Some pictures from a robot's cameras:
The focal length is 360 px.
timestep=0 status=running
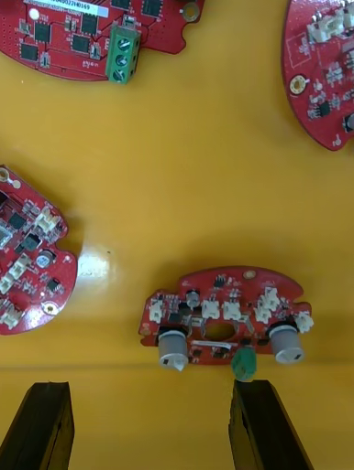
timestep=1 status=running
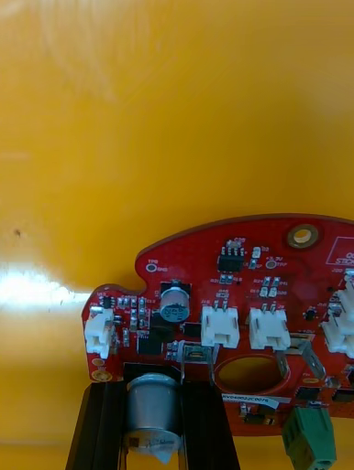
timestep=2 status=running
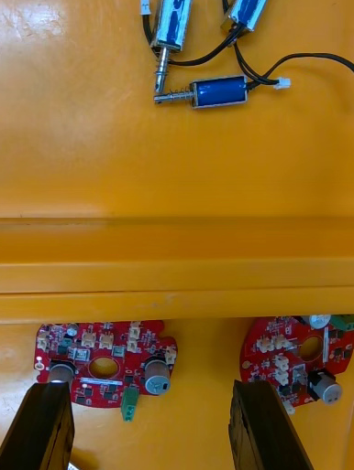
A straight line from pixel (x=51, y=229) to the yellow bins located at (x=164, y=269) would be 7.6 cm long.
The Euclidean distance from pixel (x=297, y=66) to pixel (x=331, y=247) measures 10.7 cm.
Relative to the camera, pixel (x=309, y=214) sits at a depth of 23.8 cm.
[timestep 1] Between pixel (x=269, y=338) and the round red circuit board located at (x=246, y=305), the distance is 0.9 cm.
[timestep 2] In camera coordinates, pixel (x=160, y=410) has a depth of 26.3 cm.
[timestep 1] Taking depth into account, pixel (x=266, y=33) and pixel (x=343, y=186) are 3.8 cm apart.
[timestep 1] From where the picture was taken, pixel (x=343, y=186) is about 8.4 cm away.
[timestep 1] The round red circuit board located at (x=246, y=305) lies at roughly 8.8 cm from the camera.
